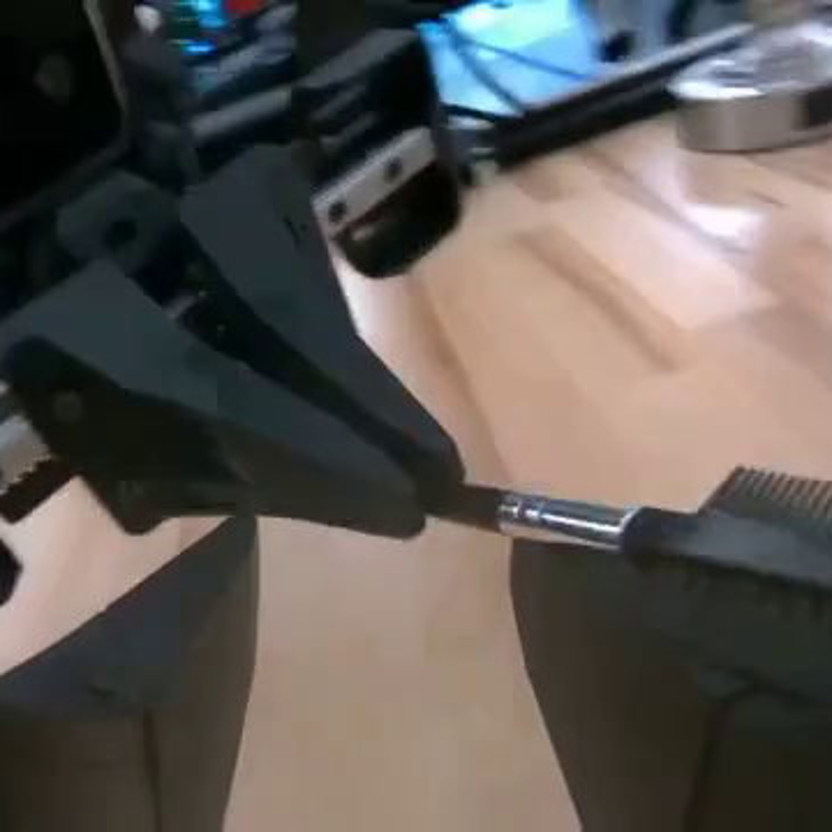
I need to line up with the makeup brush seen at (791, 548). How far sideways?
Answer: 1.9in right to line up with the makeup brush seen at (791, 548).
